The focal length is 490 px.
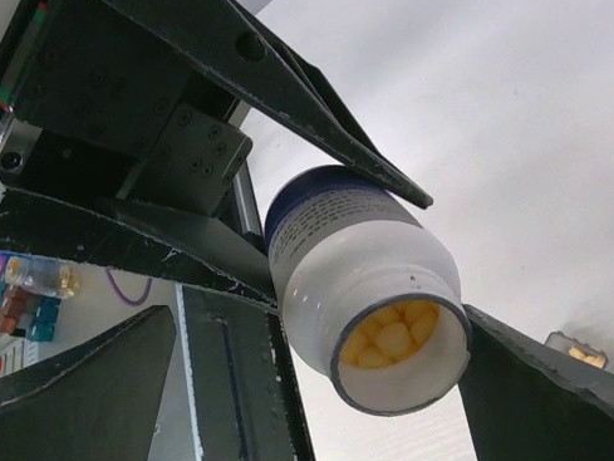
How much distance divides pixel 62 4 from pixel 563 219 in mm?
354

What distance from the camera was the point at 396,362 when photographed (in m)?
0.12

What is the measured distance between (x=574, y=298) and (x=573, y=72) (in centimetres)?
18.7

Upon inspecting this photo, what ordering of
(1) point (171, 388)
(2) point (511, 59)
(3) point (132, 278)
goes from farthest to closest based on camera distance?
(3) point (132, 278)
(1) point (171, 388)
(2) point (511, 59)

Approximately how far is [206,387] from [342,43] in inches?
16.45

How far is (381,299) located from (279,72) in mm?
76

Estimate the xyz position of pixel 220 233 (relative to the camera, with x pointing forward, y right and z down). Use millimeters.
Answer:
(200, -35, 1)

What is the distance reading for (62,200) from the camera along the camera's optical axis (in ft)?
0.47

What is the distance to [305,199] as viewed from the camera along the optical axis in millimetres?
157

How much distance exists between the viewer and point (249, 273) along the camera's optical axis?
0.570ft

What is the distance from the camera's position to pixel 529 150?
15.79 inches

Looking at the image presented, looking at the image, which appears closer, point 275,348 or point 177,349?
point 275,348

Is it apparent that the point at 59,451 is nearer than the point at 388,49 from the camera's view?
Yes

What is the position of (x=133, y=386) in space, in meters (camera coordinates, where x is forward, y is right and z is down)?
(0.115, -0.041, 0.037)

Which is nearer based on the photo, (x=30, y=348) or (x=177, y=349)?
(x=177, y=349)

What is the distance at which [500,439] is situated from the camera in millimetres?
107

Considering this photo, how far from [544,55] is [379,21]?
0.642ft

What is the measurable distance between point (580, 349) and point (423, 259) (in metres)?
0.26

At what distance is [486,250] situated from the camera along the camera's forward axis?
1.299 ft

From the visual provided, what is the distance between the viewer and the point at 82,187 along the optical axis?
157 millimetres

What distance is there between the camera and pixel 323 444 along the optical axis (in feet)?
1.41

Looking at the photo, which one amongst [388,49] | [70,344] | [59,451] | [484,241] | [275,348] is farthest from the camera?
[70,344]

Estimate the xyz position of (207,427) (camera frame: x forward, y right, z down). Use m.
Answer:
(0.511, -0.106, 0.210)
